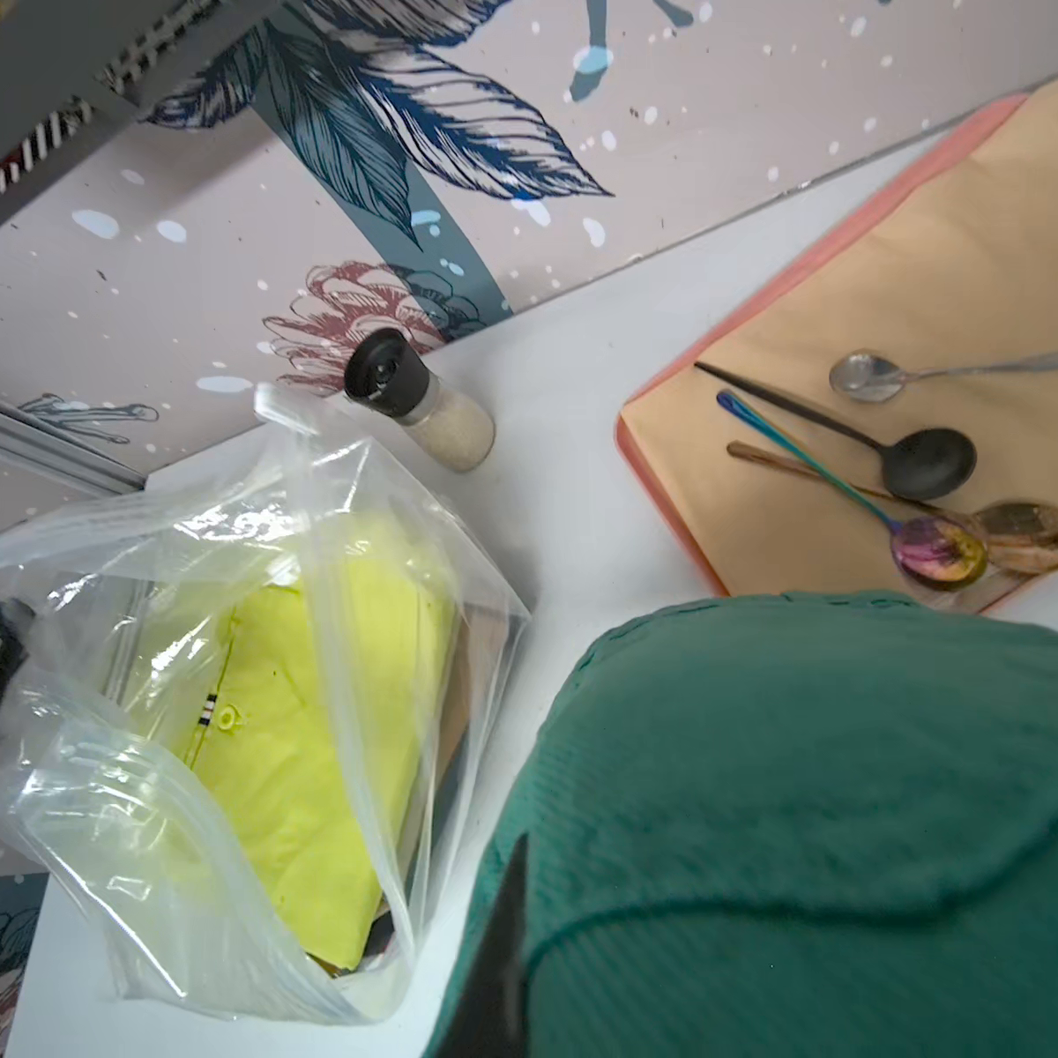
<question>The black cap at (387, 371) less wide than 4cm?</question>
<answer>No.</answer>
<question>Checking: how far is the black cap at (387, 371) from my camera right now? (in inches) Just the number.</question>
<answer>18.4</answer>
